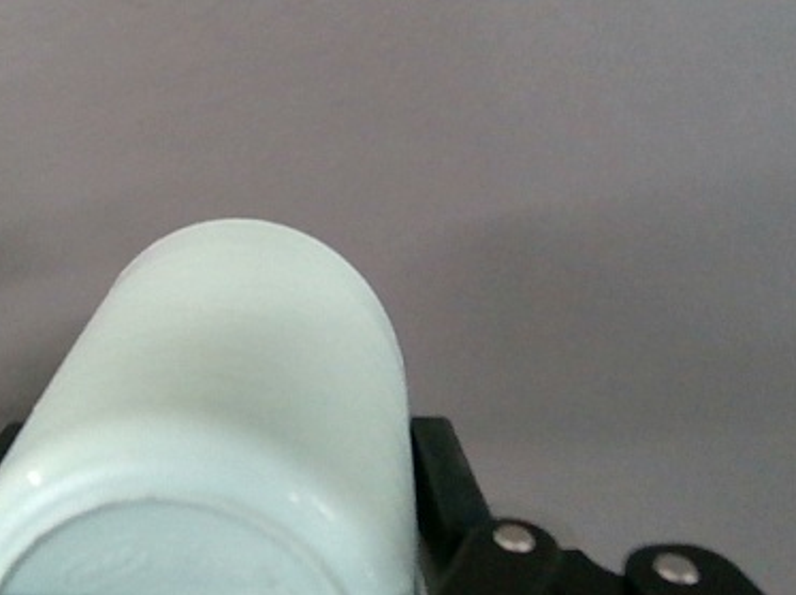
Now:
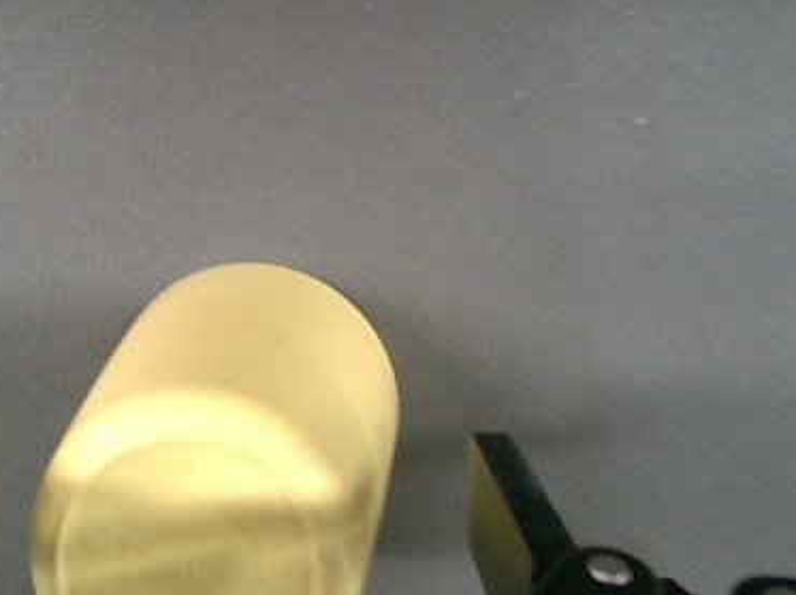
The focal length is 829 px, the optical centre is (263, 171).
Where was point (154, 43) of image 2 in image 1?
out of view
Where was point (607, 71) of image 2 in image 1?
out of view
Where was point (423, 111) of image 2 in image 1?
out of view
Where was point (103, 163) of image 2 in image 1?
out of view
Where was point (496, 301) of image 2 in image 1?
out of view
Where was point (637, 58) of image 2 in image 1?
out of view
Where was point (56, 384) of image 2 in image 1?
out of view
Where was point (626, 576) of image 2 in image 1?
on the gripper
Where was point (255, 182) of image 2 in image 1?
out of view
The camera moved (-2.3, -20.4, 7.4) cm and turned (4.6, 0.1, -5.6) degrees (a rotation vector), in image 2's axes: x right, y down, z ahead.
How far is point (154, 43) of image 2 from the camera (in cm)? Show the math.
In image 1: out of view, so can't triangulate
Depth by eye: about 21.5 cm
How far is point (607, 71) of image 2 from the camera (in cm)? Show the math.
In image 1: out of view, so can't triangulate
Depth by eye: about 20.8 cm
